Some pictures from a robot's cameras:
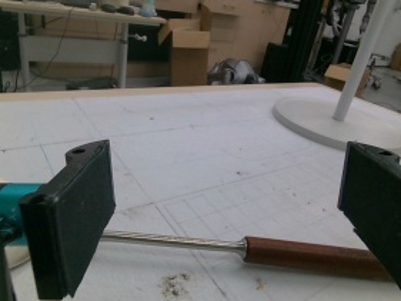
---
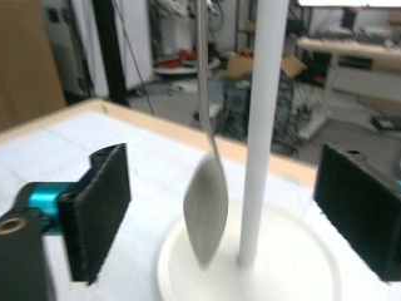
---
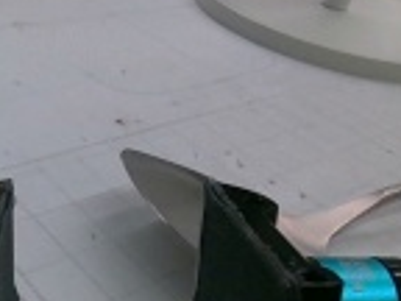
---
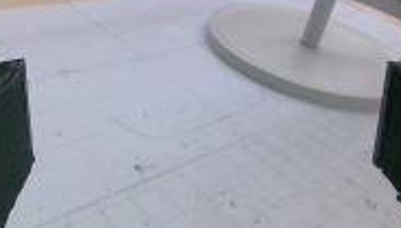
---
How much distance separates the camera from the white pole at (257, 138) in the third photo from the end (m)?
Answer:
0.223 metres
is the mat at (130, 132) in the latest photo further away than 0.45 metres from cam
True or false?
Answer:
false
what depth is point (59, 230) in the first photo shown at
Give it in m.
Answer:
0.065 metres
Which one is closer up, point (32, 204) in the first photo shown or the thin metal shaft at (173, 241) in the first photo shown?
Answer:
point (32, 204) in the first photo shown
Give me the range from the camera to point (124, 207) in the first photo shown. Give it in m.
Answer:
0.246 metres
